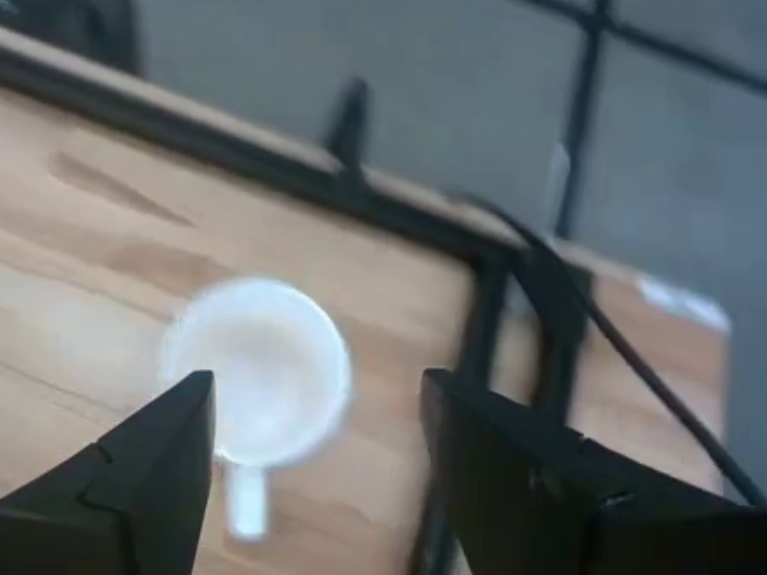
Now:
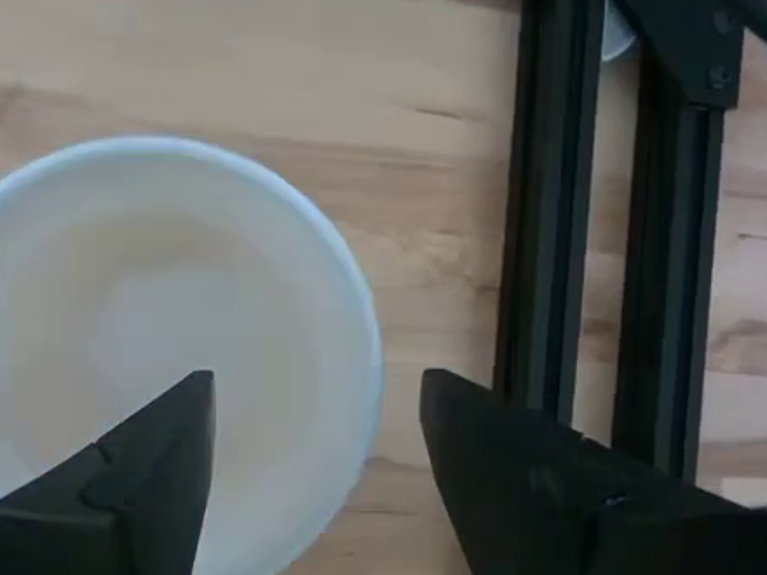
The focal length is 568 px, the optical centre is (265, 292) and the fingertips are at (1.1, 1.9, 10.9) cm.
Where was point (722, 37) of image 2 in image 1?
[577, 310]
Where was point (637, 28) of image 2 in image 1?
[531, 299]
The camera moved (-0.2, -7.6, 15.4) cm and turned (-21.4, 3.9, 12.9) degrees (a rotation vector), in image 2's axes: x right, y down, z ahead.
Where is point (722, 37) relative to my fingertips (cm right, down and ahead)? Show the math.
In image 1: (577, 310)
Lens distortion: small
With the camera's turn undone = (577, 310) rotated by (21.4, -3.9, -12.9) degrees = (523, 23)
Parallax in x = 523 - 722 = -199 px
Pixels from centre = 523 - 265 = 258 px
Depth = (focal length * move right - pixels from centre * move ahead) / parallax = (568 * (-0.2) - 258 * 15.4) / (-199) = (-113.6 - 3973.2) / (-199) = -4086.8 / (-199) = 20.5 cm
Right of the camera: about 16.7 cm
Down from the camera: about -9.3 cm
From the fingertips = (right, down, depth) - fingertips = (16.7, -9.3, 20.5) - (1.1, 1.9, 10.9) = (15.6, -11.2, 9.6) cm
Between the fingers? no
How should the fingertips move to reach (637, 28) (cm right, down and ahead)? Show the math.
In image 1: (531, 299)
Lens distortion: small
With the camera's turn undone = (531, 299) rotated by (21.4, -3.9, -12.9) degrees = (476, 21)
Parallax in x = 476 - 637 = -161 px
Pixels from centre = 476 - 265 = 211 px
Depth = (focal length * move right - pixels from centre * move ahead) / parallax = (568 * (-0.2) - 211 * 15.4) / (-161) = (-113.6 - 3249.4) / (-161) = -3363 / (-161) = 20.9 cm
Right of the camera: about 13.9 cm
Down from the camera: about -9.8 cm
From the fingertips = (right, down, depth) - fingertips = (13.9, -9.8, 20.9) - (1.1, 1.9, 10.9) = (12.8, -11.7, 10.0) cm
Between the fingers? no
